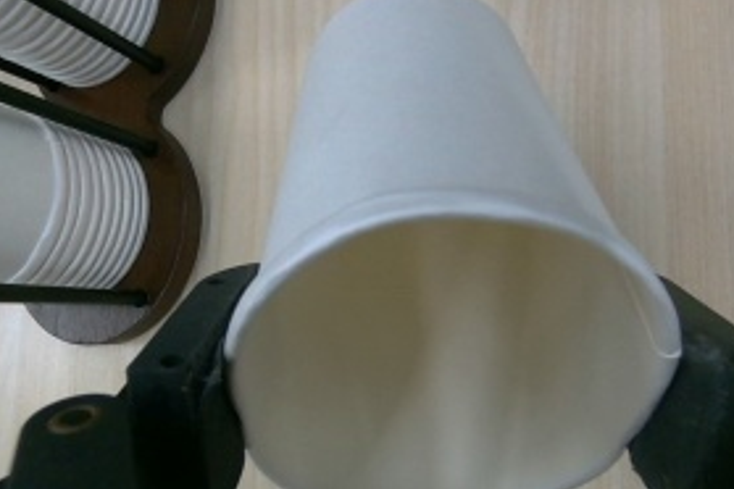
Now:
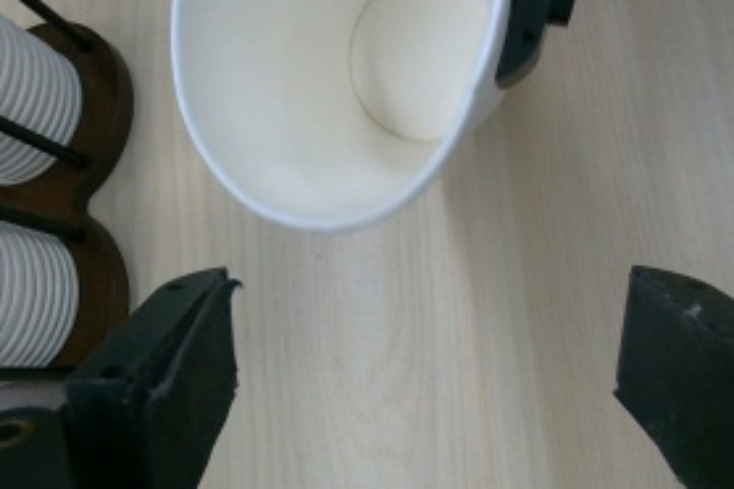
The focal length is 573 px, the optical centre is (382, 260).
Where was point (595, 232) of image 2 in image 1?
out of view
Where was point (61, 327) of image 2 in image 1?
[129, 247]
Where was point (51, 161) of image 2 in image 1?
[125, 63]
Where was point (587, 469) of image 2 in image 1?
hidden
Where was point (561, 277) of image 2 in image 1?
[716, 246]
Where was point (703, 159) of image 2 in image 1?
out of view
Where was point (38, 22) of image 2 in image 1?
out of view
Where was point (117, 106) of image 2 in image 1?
[197, 3]
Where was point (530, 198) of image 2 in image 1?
[686, 144]
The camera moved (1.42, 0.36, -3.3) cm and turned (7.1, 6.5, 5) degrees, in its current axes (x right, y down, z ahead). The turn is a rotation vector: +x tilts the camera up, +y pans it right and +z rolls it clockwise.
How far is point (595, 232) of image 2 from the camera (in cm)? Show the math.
Same point in image 1: out of view, so can't triangulate
Estimated depth ≈ 21.7 cm
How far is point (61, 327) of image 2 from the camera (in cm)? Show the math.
Same point in image 1: (129, 247)
Lens distortion: small
Corrected for the turn = (129, 247) rotated by (-7.1, -6.5, -5) degrees = (48, 346)
Shift in y = 346 - 327 = 19 px
Pixels from centre = 346 - 260 = 86 px
Depth = (focal length * move down - pixels from centre * move ahead) / shift = (573 * 0.36 - 86 * (-3.3)) / 19 = (206.28 - (-283.8)) / 19 = 490.08 / 19 = 25.8 cm
